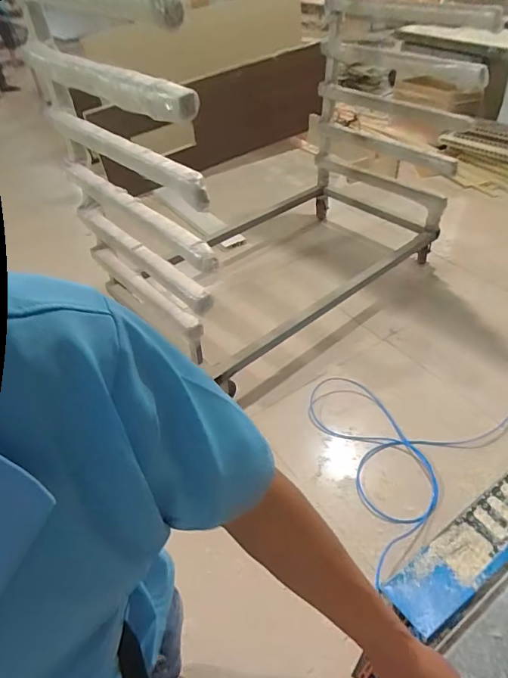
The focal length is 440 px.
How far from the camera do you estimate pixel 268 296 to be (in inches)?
98.25

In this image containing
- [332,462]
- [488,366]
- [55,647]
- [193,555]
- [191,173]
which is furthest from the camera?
[488,366]

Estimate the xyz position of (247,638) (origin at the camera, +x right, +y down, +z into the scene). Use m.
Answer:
(-0.019, 0.904, 1.330)

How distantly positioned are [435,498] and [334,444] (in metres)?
0.41

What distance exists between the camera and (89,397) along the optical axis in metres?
0.20

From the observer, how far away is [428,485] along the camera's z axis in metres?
1.59

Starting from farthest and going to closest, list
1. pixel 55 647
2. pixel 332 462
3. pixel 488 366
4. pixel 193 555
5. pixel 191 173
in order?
pixel 488 366 > pixel 332 462 > pixel 193 555 > pixel 191 173 > pixel 55 647

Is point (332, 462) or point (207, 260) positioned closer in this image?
point (207, 260)

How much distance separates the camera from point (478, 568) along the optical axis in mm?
1223

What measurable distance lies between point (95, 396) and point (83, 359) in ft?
0.06

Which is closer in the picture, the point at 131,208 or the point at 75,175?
the point at 131,208

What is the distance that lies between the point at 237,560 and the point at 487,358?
1440 mm

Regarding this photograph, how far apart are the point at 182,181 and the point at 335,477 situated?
3.852ft

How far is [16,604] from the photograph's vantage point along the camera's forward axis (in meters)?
0.23

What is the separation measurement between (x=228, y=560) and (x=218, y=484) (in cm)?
135.8

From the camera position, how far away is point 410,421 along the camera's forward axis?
189.4 centimetres

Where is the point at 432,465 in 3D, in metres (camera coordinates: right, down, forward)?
(0.679, 0.483, 1.679)

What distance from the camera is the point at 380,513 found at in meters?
1.54

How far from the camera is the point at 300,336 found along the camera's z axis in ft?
7.44

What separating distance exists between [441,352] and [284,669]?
149.4cm

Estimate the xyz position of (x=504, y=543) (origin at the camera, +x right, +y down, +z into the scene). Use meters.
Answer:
(0.722, 0.589, 1.267)

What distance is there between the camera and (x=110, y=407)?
0.21 metres
